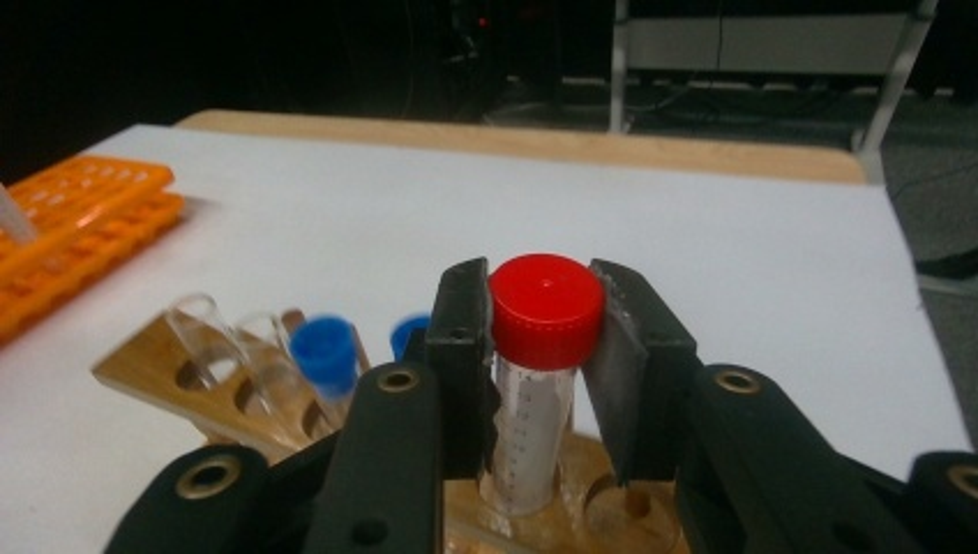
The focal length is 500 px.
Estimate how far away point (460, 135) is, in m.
0.548
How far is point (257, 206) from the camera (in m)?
0.440
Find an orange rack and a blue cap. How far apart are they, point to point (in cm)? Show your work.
Orange rack: pixel (95, 204), depth ≈ 37.8 cm
Blue cap: pixel (324, 345), depth ≈ 13.1 cm
Gap across the image ≈ 26.6 cm
Depth gap = 37.8 − 13.1 = 24.7 cm
Straight-line distance = √(gap across the image² + depth gap²) = √(26.6² + 24.7²) = 36.3 cm
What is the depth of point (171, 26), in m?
1.353
